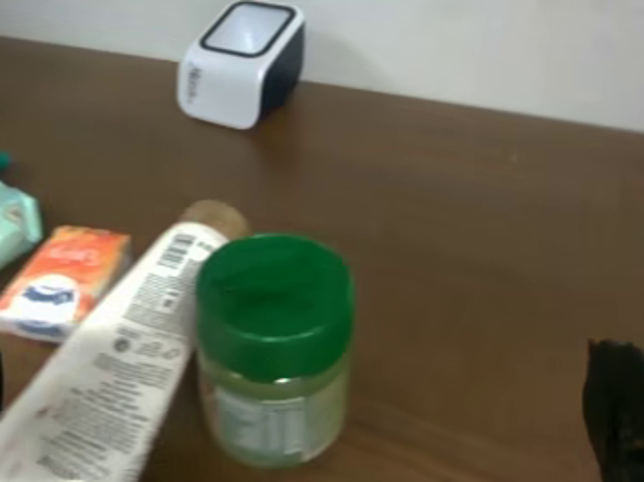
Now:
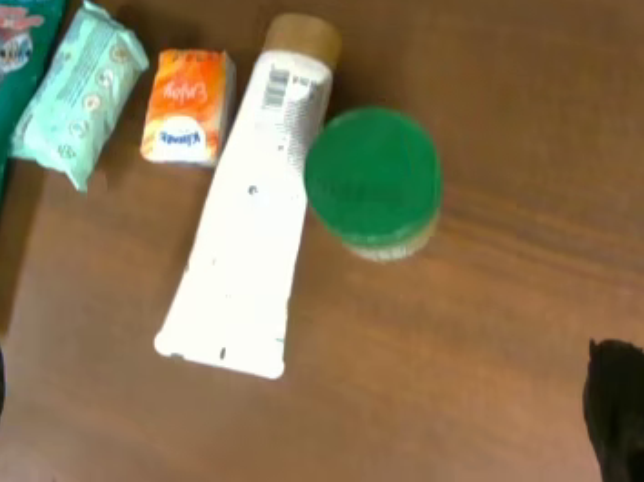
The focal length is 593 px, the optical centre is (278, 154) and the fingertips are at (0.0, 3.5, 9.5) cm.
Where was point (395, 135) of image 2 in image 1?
[308, 250]
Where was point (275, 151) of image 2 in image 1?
[161, 305]
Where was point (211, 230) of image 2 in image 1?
[50, 380]
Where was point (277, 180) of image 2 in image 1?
[155, 335]
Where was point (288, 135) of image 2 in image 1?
[180, 291]
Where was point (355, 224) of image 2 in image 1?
[251, 327]
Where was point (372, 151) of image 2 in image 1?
[282, 258]
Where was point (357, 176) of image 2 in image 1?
[261, 283]
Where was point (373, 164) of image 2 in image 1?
[282, 273]
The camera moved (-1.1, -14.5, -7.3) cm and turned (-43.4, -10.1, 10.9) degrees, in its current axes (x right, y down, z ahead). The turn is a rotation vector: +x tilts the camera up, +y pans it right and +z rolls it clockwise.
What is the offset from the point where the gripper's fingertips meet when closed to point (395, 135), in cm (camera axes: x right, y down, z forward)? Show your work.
In image 1: (308, 250)
Lens distortion: small
With the camera's turn undone = (308, 250) rotated by (43.4, 10.1, -10.9) degrees = (407, -275)
Shift in y = -275 - 135 = -410 px
Pixels from centre = -275 - 154 = -429 px
Depth = (focal length * move down - pixels from centre * move ahead) / shift = (593 * (-14.5) - (-429) * (-7.3)) / (-410) = (-8598.5 - 3131.7) / (-410) = -11730.2 / (-410) = 28.6 cm
Right of the camera = (x - centre x) * depth / focal length = (395 - 278) * 28.6 / 593 = 5.6 cm
Down from the camera = (y - centre y) * depth / focal length = (135 - 154) * 28.6 / 593 = -0.9 cm
Offset = (right, down, depth) - fingertips = (5.6, -0.9, 28.6) - (0.0, 3.5, 9.5) = (5.6, -4.4, 19.1) cm
Is that point where the fingertips would close? no
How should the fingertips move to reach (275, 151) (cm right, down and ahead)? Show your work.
In image 1: (161, 305)
Lens distortion: small
With the camera's turn undone = (161, 305) rotated by (43.4, 10.1, -10.9) degrees = (251, -161)
Shift in y = -161 - 151 = -312 px
Pixels from centre = -161 - 154 = -315 px
Depth = (focal length * move down - pixels from centre * move ahead) / shift = (593 * (-14.5) - (-315) * (-7.3)) / (-312) = (-8598.5 - 2299.5) / (-312) = -10898 / (-312) = 34.9 cm
Right of the camera = (x - centre x) * depth / focal length = (275 - 278) * 34.9 / 593 = -0.2 cm
Down from the camera = (y - centre y) * depth / focal length = (151 - 154) * 34.9 / 593 = -0.2 cm
Offset = (right, down, depth) - fingertips = (-0.2, -0.2, 34.9) - (0.0, 3.5, 9.5) = (-0.2, -3.7, 25.4) cm
Is that point where the fingertips would close? no
